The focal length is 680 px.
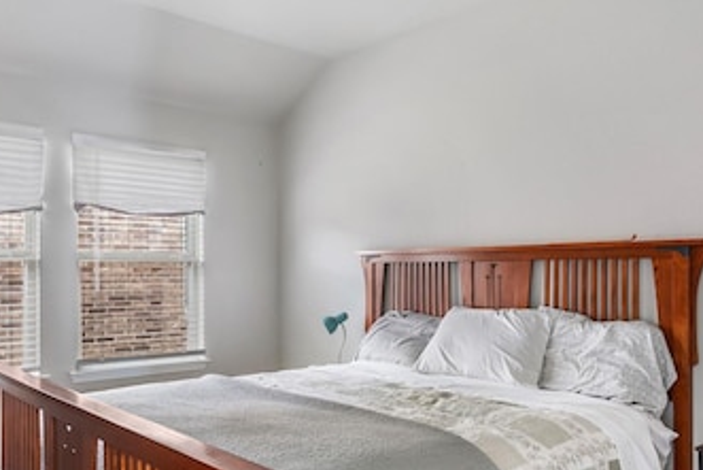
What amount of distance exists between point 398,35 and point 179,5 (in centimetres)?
134

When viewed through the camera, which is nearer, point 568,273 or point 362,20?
point 568,273

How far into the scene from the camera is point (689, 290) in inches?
112

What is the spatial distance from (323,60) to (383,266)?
1.53 meters

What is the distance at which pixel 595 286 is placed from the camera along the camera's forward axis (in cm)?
319

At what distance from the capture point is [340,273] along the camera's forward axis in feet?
15.2

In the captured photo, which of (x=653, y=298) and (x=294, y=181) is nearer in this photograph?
(x=653, y=298)

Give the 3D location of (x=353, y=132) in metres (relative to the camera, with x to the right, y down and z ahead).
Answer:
(0.01, -0.69, 4.57)

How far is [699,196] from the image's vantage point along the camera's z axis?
2.90 m

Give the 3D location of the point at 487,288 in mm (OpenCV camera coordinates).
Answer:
(728, 286, 3626)

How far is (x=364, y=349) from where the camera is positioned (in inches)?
149

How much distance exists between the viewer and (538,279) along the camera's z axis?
3.43m

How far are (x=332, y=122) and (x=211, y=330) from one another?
5.58 ft

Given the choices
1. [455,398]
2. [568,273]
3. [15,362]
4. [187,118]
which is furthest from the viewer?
[187,118]

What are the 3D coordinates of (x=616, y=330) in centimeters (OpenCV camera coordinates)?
(115, 41, 293)

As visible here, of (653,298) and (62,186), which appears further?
(62,186)

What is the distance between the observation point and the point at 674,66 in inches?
118

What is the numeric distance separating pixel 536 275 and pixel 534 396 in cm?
81

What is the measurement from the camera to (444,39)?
13.1ft

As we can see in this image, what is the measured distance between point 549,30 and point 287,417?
235cm

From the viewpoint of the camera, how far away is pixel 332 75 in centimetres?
474

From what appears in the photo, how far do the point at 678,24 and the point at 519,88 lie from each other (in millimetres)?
832

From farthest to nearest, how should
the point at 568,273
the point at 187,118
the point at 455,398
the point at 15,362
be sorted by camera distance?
1. the point at 187,118
2. the point at 15,362
3. the point at 568,273
4. the point at 455,398
